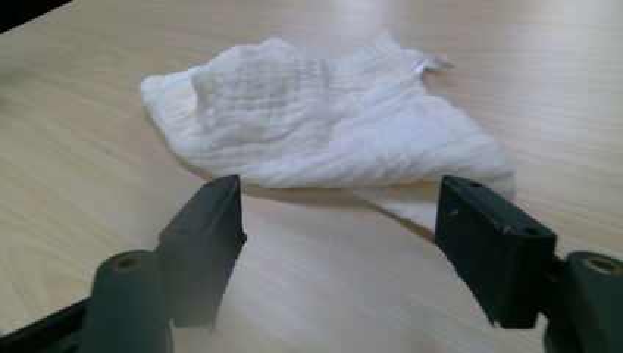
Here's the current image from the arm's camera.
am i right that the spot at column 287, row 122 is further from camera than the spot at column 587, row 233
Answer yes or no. yes
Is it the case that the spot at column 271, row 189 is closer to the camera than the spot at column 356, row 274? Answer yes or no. no
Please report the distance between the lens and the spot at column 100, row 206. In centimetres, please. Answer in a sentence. It's about 20.1 cm away.
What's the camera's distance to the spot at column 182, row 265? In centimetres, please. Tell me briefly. Maybe 6.3 cm.
